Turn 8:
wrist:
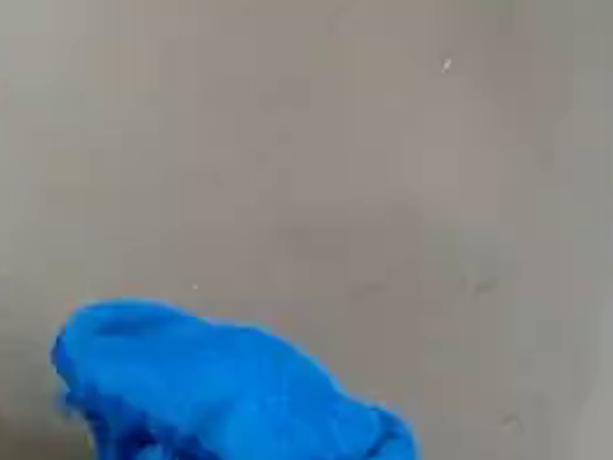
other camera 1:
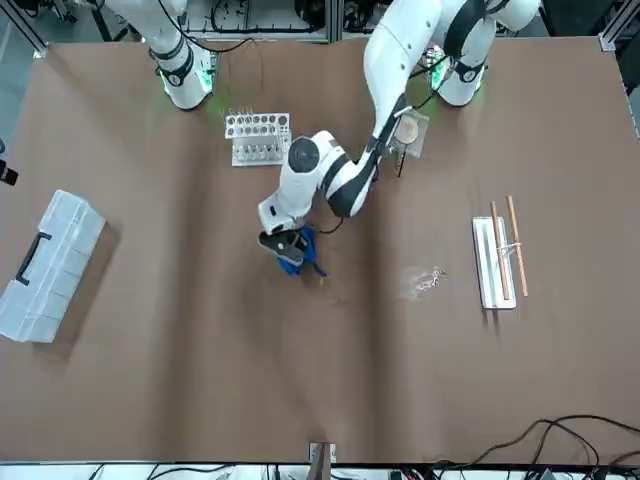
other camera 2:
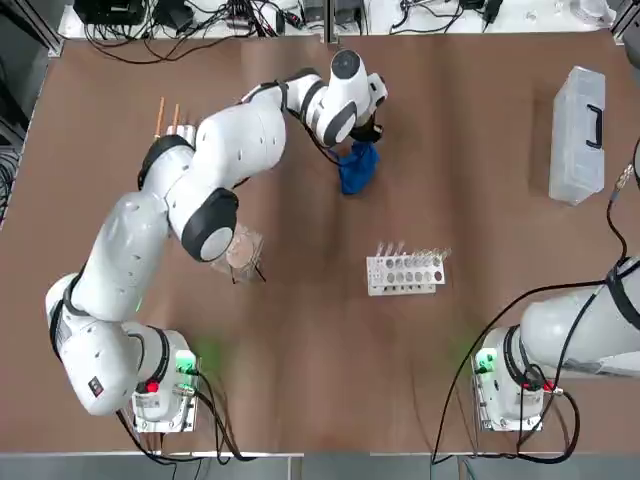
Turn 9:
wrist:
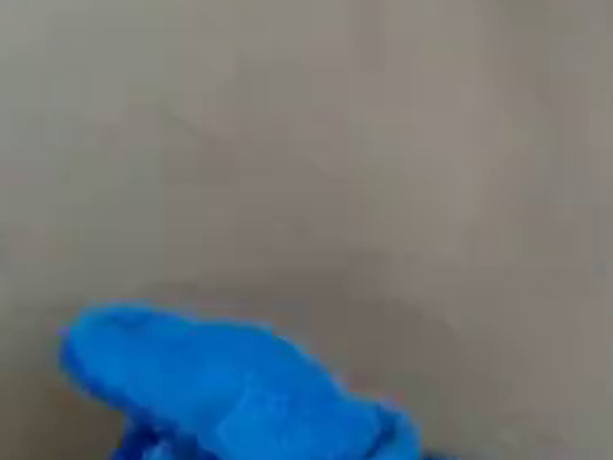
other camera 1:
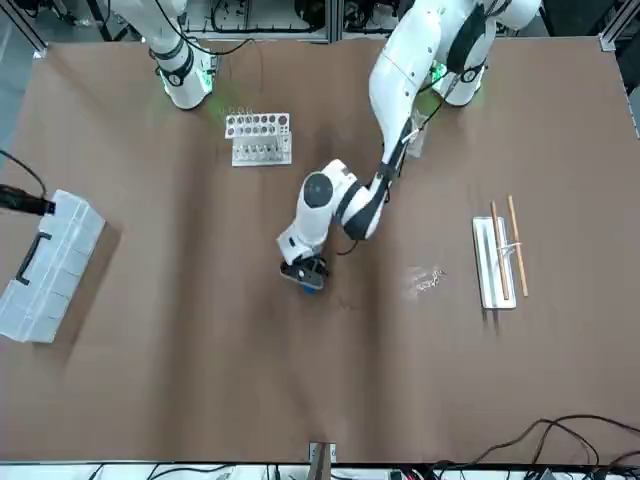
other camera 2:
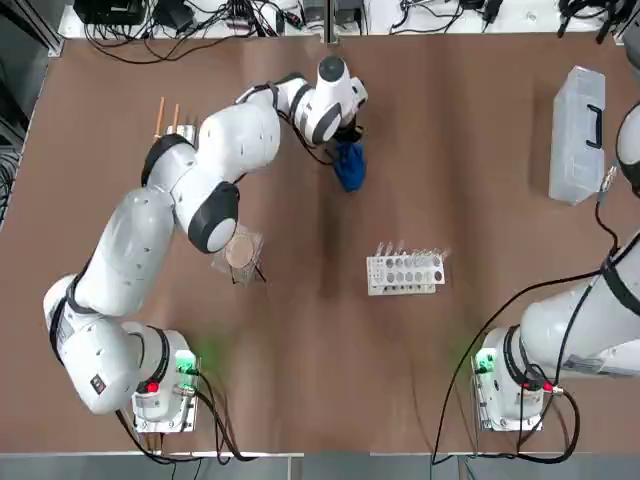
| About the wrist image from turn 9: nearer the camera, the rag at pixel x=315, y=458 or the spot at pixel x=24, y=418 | the rag at pixel x=315, y=458 |
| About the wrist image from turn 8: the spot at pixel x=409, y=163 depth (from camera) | 23.8 centimetres |
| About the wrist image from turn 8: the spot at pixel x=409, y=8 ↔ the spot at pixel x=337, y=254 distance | 6.8 centimetres |
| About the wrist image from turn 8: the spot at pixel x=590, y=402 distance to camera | 23.6 centimetres |
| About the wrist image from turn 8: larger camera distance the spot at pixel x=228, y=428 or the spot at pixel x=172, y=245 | the spot at pixel x=172, y=245 |
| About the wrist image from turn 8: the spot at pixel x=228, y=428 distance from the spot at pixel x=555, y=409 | 13.3 centimetres |
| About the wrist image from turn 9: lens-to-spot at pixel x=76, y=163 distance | 17.7 centimetres |
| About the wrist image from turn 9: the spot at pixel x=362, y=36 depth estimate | 17.9 centimetres |
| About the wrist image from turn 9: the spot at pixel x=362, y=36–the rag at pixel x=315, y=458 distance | 8.8 centimetres |
